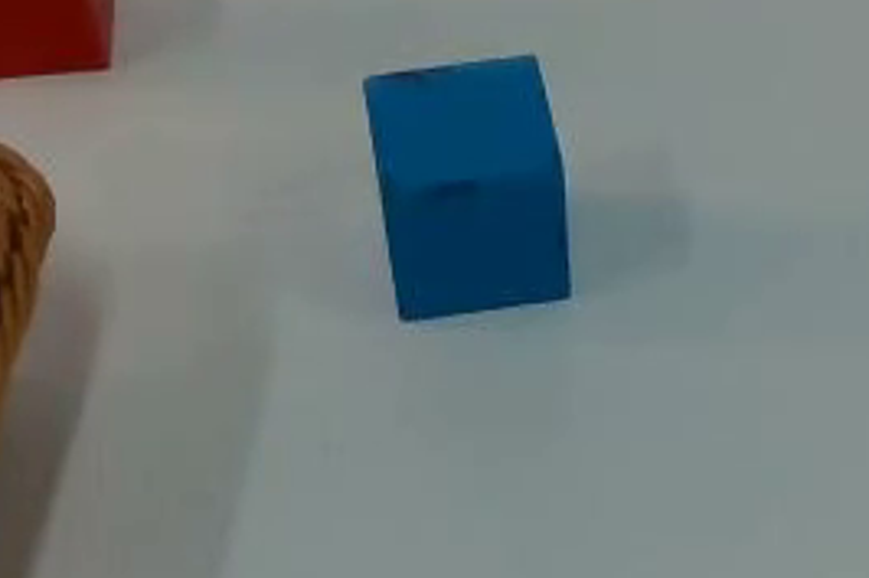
Width across the blue cube, please. In centimetres, please. No need to be exact. Answer: 5
Depth reading at the blue cube, in centimetres? No need to be exact. Answer: 53
